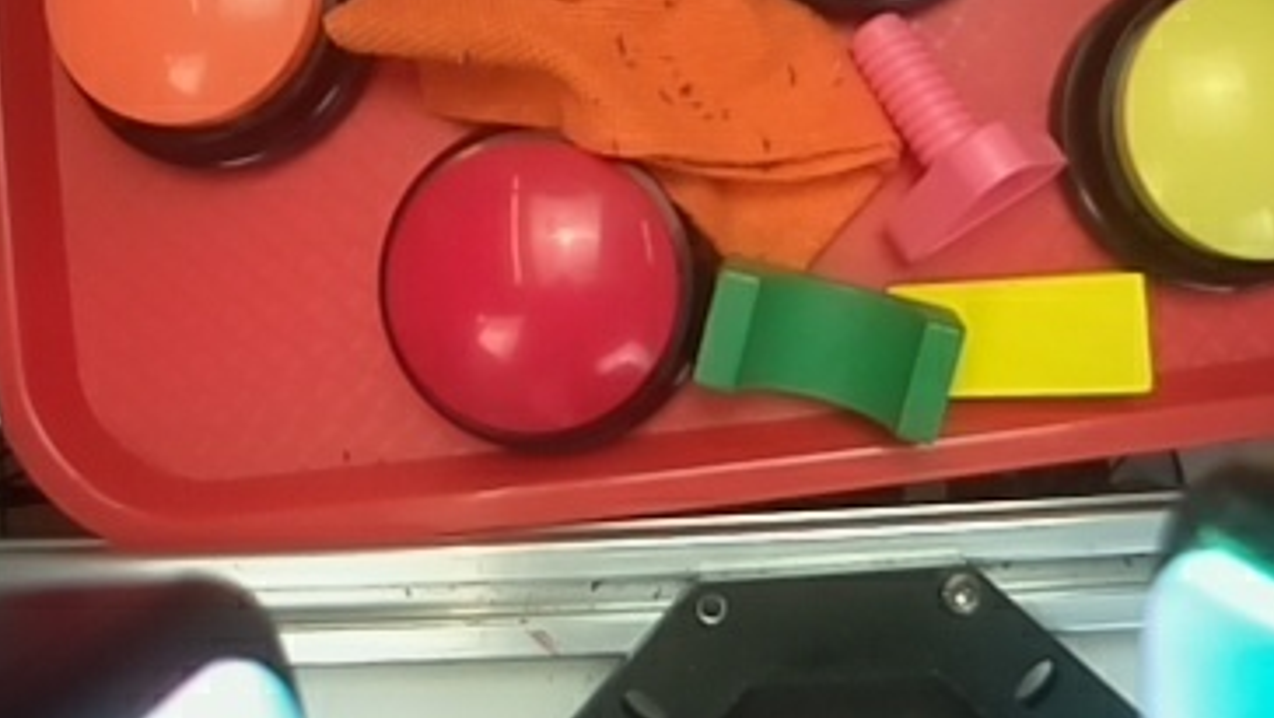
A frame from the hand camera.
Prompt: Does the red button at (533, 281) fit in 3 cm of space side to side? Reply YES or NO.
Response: NO.

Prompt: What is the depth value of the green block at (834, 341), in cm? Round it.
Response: I'd say 28 cm.

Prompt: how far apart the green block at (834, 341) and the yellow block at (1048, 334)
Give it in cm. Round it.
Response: Around 6 cm.

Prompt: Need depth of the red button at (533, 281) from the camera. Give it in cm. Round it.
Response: Depth: 27 cm.

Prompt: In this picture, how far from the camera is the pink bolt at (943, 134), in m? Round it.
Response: The pink bolt at (943, 134) sits about 0.28 m away.

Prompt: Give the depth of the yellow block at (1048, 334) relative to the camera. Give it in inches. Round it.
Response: Depth: 11 in.

